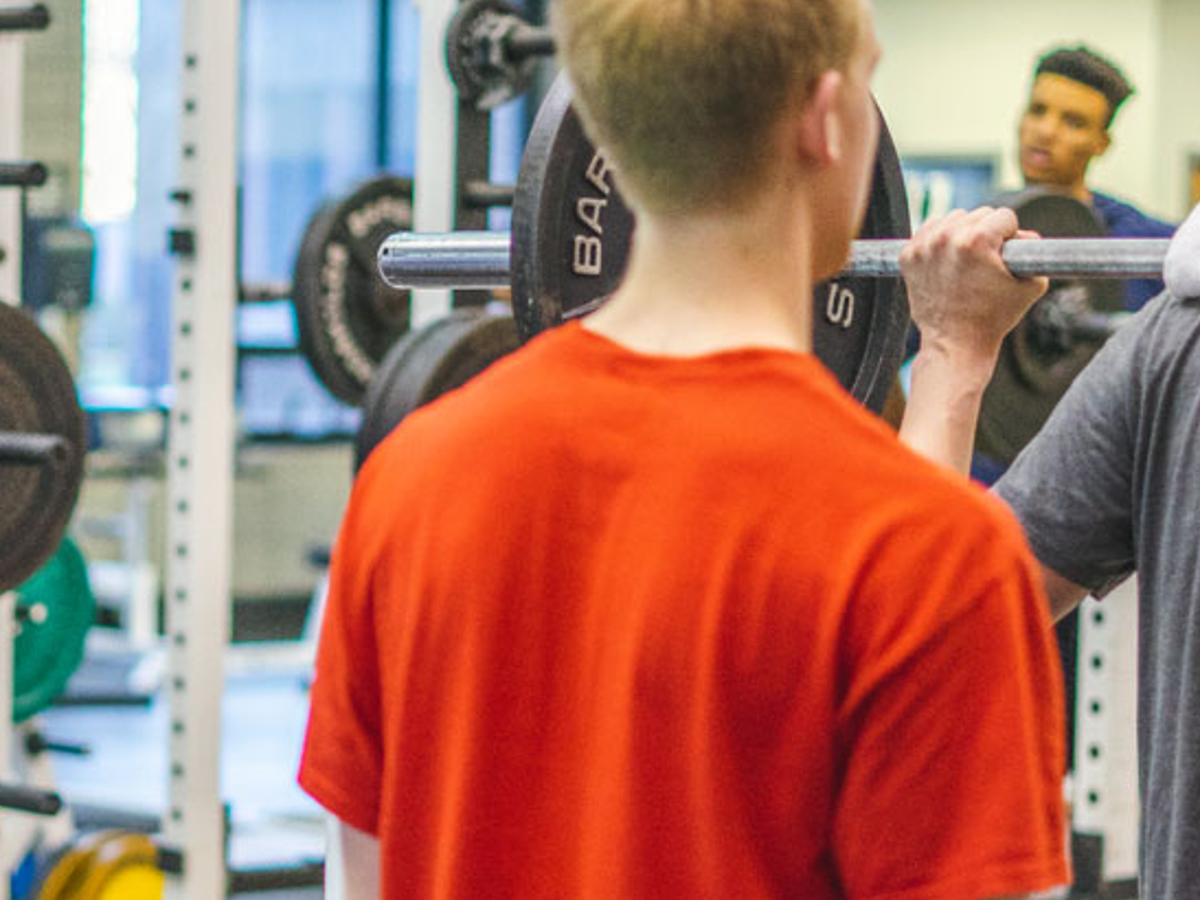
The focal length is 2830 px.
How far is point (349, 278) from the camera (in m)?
4.613
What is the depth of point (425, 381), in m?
3.762
